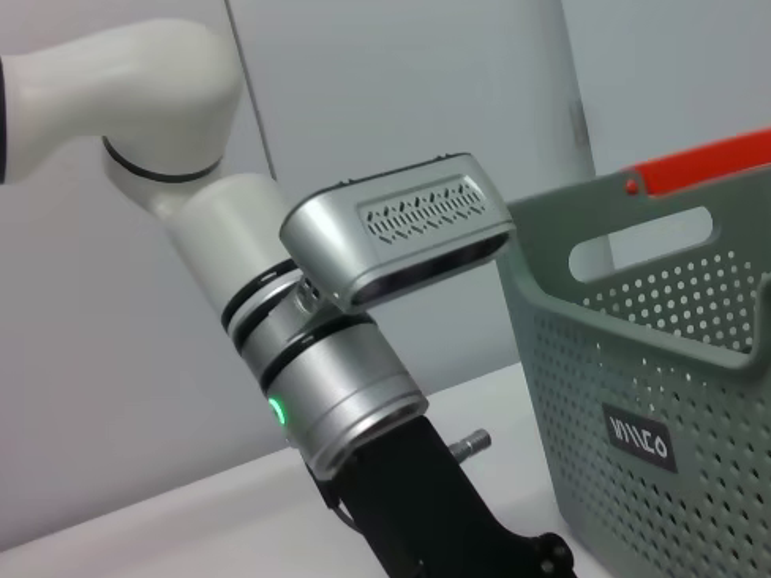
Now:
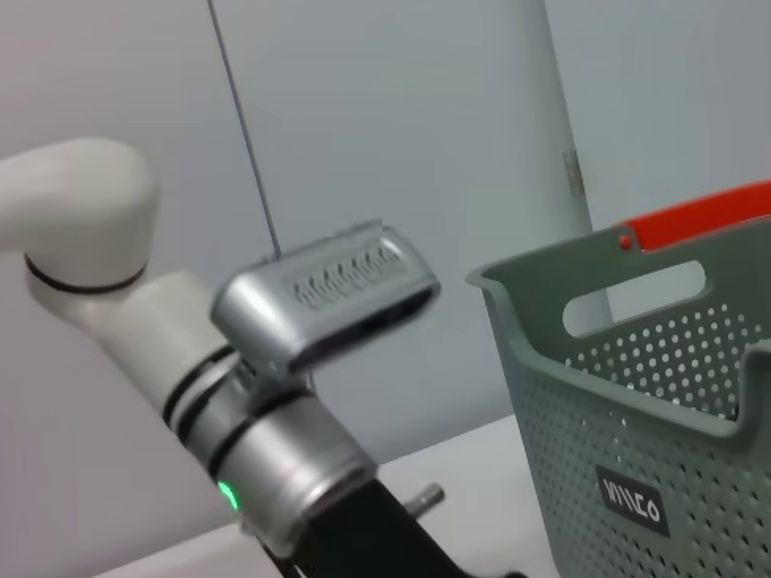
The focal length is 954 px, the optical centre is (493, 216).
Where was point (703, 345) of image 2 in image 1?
[709, 291]
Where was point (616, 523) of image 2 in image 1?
[622, 461]
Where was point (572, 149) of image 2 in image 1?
[578, 98]
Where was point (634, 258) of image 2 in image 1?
[641, 203]
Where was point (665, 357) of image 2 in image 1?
[671, 303]
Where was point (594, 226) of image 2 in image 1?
[599, 173]
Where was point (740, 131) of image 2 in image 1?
[750, 78]
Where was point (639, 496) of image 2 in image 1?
[646, 433]
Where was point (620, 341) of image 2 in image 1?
[625, 287]
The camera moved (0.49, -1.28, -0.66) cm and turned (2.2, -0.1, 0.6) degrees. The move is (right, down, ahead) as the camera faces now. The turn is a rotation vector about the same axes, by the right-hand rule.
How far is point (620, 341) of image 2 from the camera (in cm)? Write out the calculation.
Same point in image 1: (625, 287)
Lens distortion: small
With the camera's turn undone = (625, 287) rotated by (-2.2, 0.1, -0.6) degrees = (628, 323)
Disparity in y = 323 - 341 = -18 px
Pixels from centre = 323 - 216 = 107 px
Depth = (focal length * move down - pixels from centre * move ahead) / disparity = (954 * (-1.28) - 107 * (-0.66)) / (-18) = (-1221.12 - (-70.62)) / (-18) = -1150.5 / (-18) = 63.9 cm
